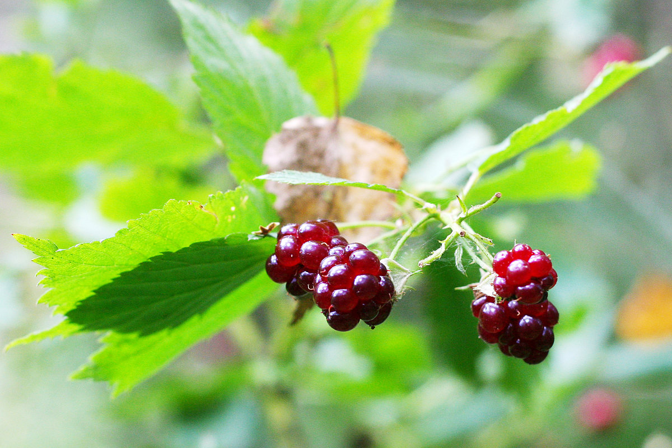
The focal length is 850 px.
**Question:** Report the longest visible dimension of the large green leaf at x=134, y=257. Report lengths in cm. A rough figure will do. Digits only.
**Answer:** 6

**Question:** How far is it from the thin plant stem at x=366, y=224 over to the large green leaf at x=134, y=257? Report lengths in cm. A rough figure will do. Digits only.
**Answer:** 5

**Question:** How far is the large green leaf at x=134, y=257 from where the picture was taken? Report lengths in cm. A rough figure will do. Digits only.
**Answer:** 18

